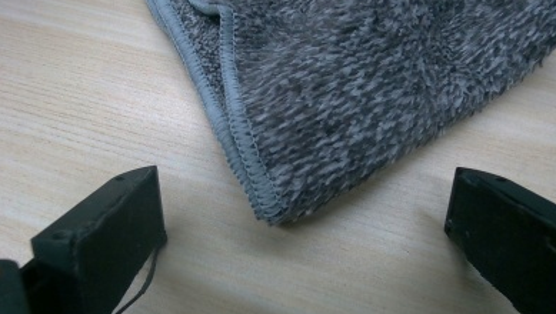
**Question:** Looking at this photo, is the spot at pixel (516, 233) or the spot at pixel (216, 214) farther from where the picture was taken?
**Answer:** the spot at pixel (216, 214)

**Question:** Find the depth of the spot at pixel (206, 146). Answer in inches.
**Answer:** approx. 4.4 inches

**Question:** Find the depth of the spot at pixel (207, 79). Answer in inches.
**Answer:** approx. 4.4 inches

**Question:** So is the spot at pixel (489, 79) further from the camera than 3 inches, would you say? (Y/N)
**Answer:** Y

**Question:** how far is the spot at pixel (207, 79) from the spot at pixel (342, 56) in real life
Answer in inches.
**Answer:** approx. 1.9 inches

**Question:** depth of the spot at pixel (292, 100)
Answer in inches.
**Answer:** approx. 3.5 inches

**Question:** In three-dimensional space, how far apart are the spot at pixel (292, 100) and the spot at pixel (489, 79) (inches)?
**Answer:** approx. 2.9 inches

